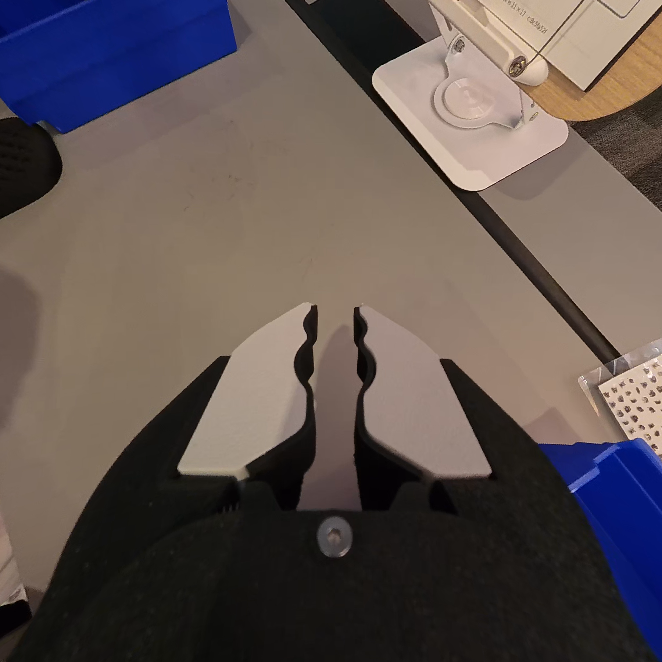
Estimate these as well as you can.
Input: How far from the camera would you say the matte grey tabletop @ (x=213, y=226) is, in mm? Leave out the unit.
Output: 356
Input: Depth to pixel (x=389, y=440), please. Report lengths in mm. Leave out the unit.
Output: 68
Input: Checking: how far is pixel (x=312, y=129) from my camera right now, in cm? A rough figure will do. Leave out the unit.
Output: 38
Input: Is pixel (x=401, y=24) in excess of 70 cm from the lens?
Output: Nope.
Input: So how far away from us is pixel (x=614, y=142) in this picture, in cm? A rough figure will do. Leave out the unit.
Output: 118
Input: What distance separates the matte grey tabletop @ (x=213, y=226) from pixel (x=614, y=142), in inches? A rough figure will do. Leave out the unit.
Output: 66
